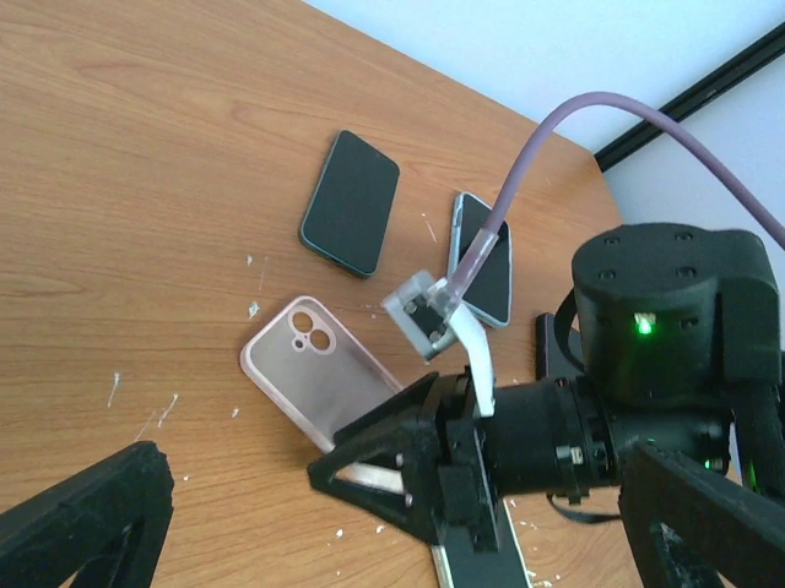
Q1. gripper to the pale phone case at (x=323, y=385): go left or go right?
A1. left

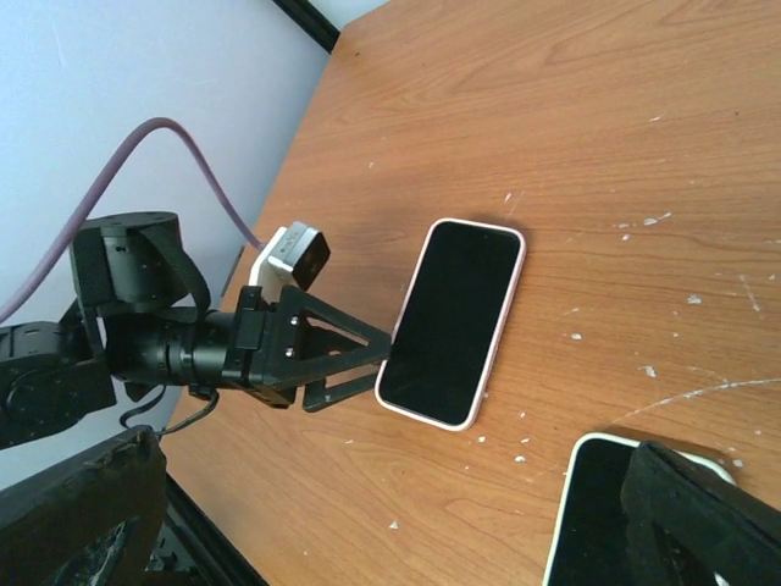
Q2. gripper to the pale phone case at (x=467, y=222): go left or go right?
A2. right

